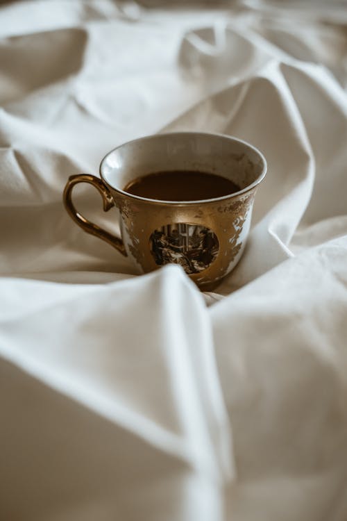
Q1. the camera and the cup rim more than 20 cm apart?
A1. Yes.

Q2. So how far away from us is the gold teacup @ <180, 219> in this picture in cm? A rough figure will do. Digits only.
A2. 38

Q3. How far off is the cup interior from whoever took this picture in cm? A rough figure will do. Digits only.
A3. 45

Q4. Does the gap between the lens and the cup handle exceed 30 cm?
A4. Yes.

